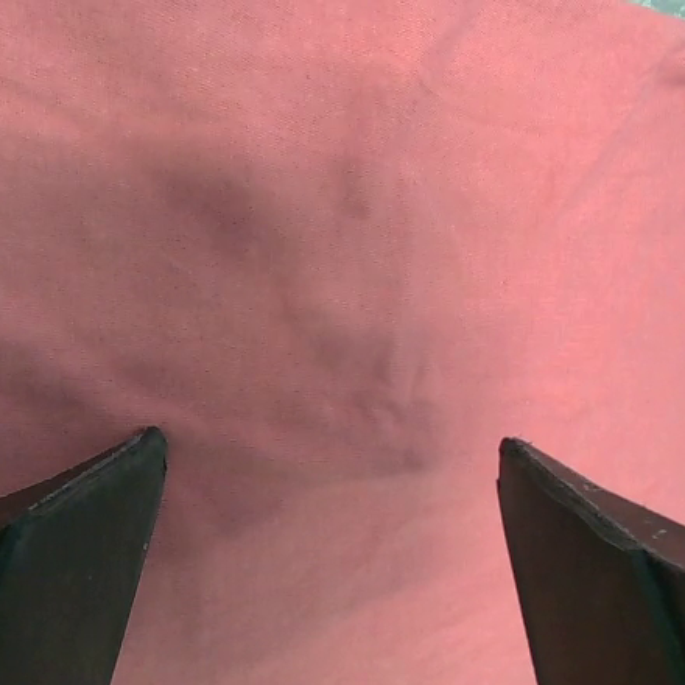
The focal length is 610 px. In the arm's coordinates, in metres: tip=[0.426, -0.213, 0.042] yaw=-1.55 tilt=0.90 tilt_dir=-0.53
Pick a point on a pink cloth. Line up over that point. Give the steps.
Pink cloth: at (349, 242)
Spot straight below the gripper: (278, 427)
Error right in the image ≈ 0.022 m
Error up in the image ≈ 0.053 m
Image right, in the arm's axes = (cos(yaw), sin(yaw)) = (cos(-1.55), sin(-1.55)) = (0.021, -1.000)
Image up, in the arm's axes = (-sin(yaw), cos(yaw)) = (1.000, 0.021)
Move = error right × image right + error up × image up = 0.022 × (0.021, -1.000) + 0.053 × (1.000, 0.021) = (0.053, -0.021) m
Target = tip + move = (0.426, -0.213) + (0.053, -0.021) = (0.479, -0.234) m
Distance to move = √(0.053² + (-0.021)²) = 0.057 m
Lined up already (within 0.02 m)? 0.057 ≥ 0.02, so no
